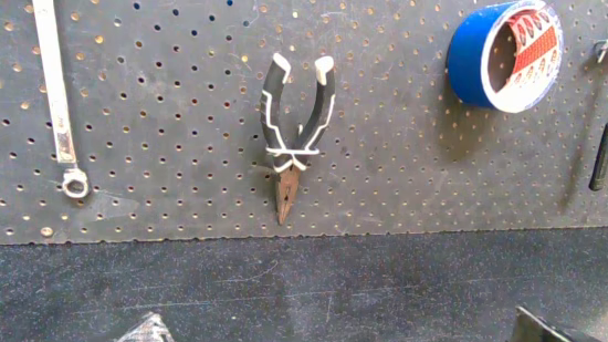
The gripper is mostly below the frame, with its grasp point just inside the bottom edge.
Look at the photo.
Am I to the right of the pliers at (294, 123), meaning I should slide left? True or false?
True

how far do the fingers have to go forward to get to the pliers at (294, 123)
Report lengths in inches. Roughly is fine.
10

